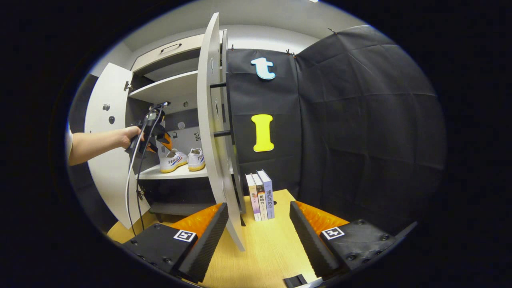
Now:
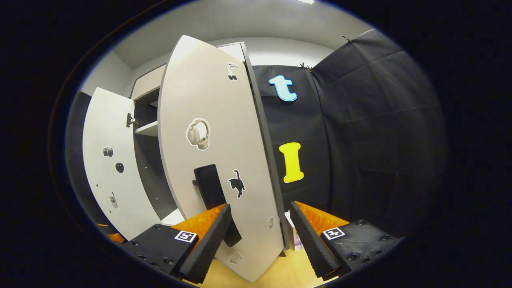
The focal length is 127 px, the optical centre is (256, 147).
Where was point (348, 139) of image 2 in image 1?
[320, 117]
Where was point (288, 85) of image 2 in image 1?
[268, 66]
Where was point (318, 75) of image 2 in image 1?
[300, 60]
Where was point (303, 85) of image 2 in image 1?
[284, 68]
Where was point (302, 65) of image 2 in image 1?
[288, 51]
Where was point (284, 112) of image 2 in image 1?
[260, 88]
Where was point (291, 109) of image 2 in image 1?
[267, 86]
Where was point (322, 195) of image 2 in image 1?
[293, 171]
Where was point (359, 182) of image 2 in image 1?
[328, 159]
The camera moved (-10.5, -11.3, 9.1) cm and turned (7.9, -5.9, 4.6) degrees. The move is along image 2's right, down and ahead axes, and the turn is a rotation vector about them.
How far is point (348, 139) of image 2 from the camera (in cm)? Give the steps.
Match in image 1: (320, 117)
Lens distortion: too large to triangulate
Depth by eye ≈ 71.9 cm
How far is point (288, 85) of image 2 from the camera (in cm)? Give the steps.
Match in image 1: (268, 66)
Lens distortion: too large to triangulate
Depth by eye ≈ 85.5 cm
